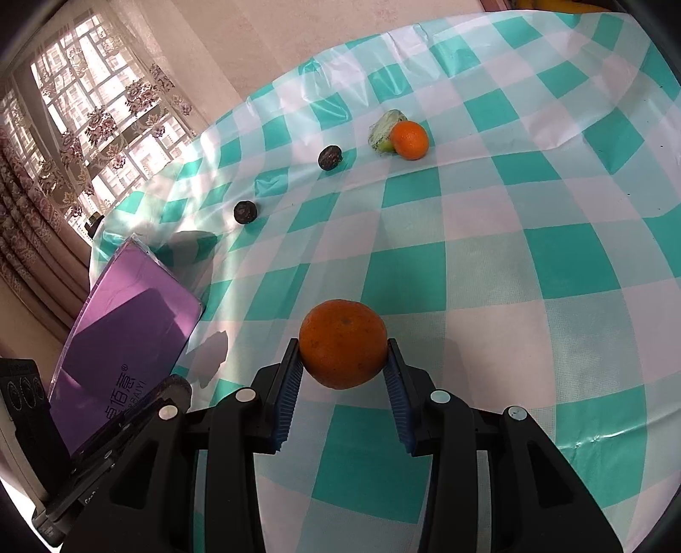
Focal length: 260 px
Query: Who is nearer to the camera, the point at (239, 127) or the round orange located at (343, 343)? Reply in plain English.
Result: Should be the round orange located at (343, 343).
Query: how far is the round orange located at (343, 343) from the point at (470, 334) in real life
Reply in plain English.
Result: Just about 0.068 metres.
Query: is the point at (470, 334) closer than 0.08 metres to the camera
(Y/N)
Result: N
